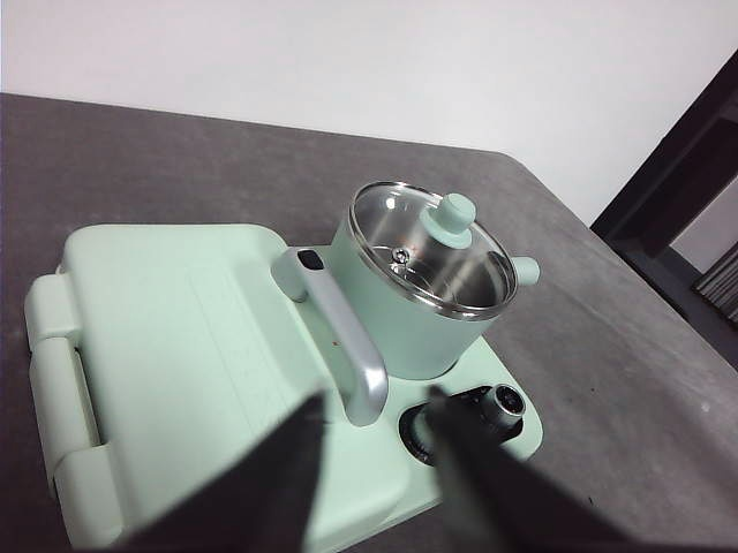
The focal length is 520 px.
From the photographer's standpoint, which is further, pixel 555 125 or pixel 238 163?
pixel 555 125

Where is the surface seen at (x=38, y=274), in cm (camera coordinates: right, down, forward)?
(-27.4, -0.2, 42.5)

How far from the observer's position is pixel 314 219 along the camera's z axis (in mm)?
645

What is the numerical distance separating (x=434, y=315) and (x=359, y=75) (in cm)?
52.9

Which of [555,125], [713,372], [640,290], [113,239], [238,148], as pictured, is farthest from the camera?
[555,125]

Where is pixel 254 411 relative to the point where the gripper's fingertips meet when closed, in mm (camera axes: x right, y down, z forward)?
(-76, 52, 194)

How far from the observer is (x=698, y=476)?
607mm

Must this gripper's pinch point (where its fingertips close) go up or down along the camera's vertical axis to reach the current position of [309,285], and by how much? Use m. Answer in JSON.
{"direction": "up", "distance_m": 0.024}

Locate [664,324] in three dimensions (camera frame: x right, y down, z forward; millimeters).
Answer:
(466, 77, 854)

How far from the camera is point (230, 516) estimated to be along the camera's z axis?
0.073m

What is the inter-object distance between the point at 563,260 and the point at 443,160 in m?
0.277

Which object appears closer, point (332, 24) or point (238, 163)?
point (238, 163)

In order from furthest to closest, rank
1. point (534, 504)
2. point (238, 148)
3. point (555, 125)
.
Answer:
point (555, 125), point (238, 148), point (534, 504)

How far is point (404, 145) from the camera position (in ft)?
3.052

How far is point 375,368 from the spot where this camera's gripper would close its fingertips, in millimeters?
213

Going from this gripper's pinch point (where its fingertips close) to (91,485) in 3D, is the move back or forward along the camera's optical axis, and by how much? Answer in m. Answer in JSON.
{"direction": "forward", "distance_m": 0.136}

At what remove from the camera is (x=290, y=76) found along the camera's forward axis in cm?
73.1

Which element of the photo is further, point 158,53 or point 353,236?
point 158,53

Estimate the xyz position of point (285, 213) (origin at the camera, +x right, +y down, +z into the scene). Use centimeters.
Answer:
(-11.1, -7.6, 62.7)

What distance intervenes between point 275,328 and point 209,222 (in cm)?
23.1

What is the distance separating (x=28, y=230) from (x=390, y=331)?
32.5cm

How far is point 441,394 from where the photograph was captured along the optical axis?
16.39 inches

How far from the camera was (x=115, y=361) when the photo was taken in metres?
0.304

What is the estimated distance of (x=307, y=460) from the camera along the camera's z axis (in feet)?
0.320

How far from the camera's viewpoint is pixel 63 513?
26.1 centimetres

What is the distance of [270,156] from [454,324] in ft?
1.394

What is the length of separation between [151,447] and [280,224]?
36.4 centimetres
